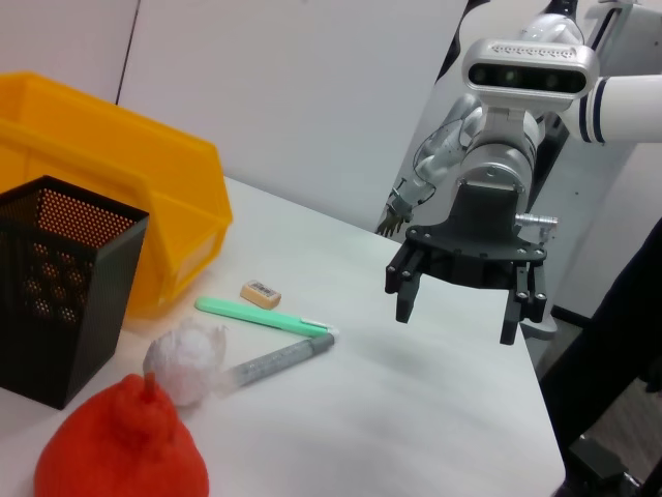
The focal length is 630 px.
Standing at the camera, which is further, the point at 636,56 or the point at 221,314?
the point at 636,56

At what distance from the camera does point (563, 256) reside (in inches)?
82.31

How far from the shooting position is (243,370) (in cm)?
45.5

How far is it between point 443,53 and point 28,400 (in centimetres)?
65.2

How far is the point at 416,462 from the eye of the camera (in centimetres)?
44.9

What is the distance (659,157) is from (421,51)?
7.104 feet

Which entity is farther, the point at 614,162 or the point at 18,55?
the point at 614,162

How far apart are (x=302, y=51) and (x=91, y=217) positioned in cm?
51.1

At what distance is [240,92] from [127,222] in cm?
50.2

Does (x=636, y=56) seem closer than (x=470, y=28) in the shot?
Yes

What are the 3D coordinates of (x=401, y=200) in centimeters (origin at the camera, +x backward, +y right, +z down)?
(-219.8, 27.2, -17.8)

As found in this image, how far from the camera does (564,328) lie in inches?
108.68

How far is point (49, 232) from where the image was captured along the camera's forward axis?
0.335 metres

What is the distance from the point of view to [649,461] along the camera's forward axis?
1976 millimetres

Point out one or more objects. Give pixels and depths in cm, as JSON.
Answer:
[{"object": "grey glue stick", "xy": [274, 358], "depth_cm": 48.1}]

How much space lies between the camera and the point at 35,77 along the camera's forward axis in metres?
0.549

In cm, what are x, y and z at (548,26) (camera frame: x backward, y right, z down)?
(-186.8, 66.0, -66.1)

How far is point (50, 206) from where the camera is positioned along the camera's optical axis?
0.406 metres
